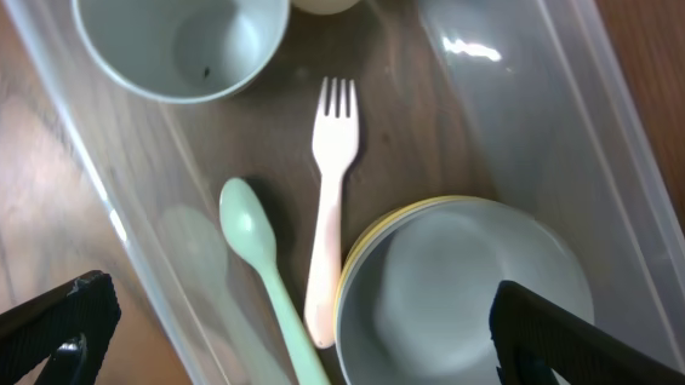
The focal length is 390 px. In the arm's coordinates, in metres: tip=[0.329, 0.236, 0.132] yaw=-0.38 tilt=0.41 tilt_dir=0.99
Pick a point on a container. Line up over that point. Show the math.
Container: pixel (508, 11)
Where the gripper would land: (279, 217)
Offset right in the image ≈ 0.140 m
Offset up in the image ≈ 0.126 m
Image right, in the arm's axes = (cos(yaw), sin(yaw)) = (cos(-0.38), sin(-0.38)) = (0.929, -0.371)
Image up, in the arm's axes = (-sin(yaw), cos(yaw)) = (0.371, 0.929)
Move = offset right × image right + offset up × image up = 0.140 × (0.929, -0.371) + 0.126 × (0.371, 0.929) = (0.177, 0.065) m
New position = tip + move = (0.329, 0.236) + (0.177, 0.065) = (0.506, 0.301) m
Length of the move = √(0.177² + 0.065²) = 0.189 m
Already lined up (within 0.02 m)? 0.189 ≥ 0.02, so no
